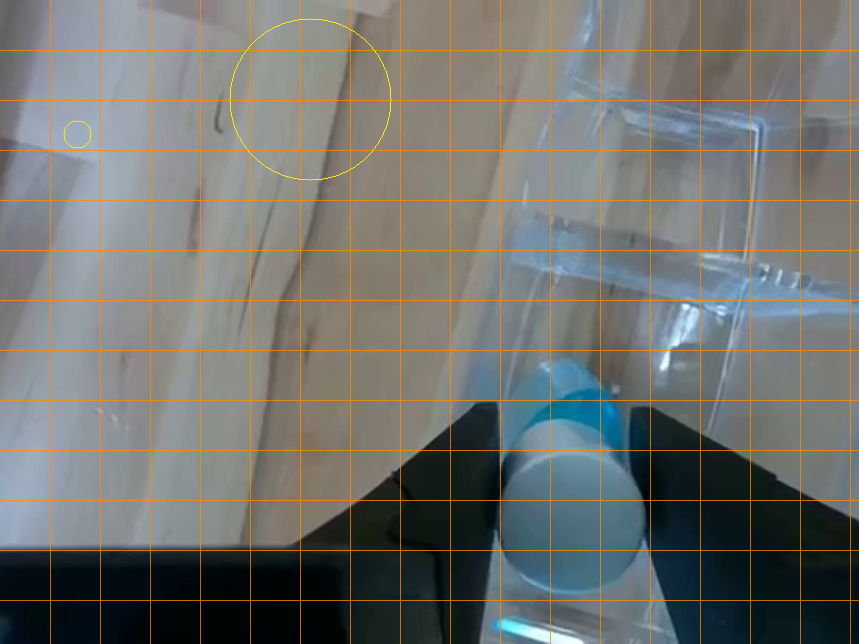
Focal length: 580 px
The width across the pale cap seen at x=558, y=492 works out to 23 millimetres.
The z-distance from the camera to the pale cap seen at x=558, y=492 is 91 millimetres.
